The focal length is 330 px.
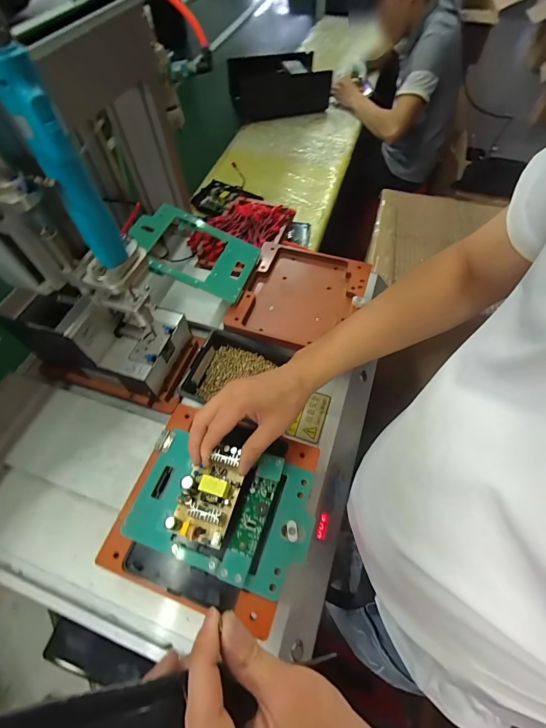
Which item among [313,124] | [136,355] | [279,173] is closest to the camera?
[136,355]

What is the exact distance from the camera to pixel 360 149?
48.84 inches

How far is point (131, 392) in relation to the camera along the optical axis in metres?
0.51

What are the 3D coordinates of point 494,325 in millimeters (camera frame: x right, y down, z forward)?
(188, -33, 283)

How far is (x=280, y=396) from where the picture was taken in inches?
14.23

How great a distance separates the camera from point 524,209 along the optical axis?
28.1 cm

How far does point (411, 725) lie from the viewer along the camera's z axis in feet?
2.31

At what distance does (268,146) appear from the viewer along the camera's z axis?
117.6 cm

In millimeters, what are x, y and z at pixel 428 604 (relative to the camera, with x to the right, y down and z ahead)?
(134, 209, 290)

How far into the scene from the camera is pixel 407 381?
0.54 m

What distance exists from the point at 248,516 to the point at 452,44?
5.284ft

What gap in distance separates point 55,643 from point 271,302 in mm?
591

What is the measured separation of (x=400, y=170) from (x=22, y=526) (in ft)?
5.49

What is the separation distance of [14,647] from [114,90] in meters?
0.83

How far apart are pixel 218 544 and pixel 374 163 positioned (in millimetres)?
1476

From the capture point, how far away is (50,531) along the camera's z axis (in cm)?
43.3

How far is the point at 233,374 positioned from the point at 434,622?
0.36 metres

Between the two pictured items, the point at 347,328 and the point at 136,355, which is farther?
the point at 136,355

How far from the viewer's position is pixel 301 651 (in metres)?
0.38

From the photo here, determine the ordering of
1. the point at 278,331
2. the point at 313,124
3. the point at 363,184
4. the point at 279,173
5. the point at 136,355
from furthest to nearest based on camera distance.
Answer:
1. the point at 363,184
2. the point at 313,124
3. the point at 279,173
4. the point at 278,331
5. the point at 136,355

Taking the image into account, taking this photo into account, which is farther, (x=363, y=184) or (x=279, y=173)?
(x=363, y=184)

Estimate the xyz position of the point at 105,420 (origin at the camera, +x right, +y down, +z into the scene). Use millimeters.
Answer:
(-244, 82, 487)

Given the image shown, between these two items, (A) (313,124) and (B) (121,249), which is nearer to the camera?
(B) (121,249)
